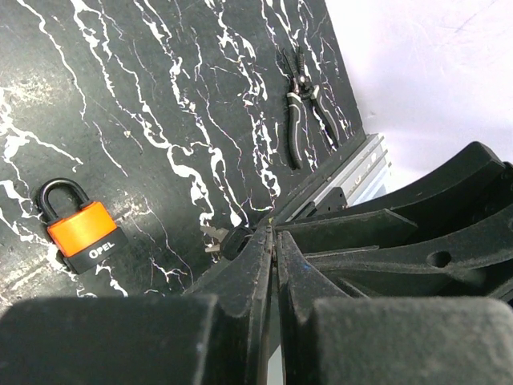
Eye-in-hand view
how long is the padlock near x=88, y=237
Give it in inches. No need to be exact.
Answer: Looks like 3 inches.
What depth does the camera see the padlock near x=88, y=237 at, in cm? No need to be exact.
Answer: The padlock near x=88, y=237 sits about 27 centimetres away.
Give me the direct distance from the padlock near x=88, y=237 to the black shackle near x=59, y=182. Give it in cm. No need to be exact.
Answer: About 5 centimetres.
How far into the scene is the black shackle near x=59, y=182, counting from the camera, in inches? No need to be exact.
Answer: The camera is 10 inches from the black shackle near x=59, y=182.
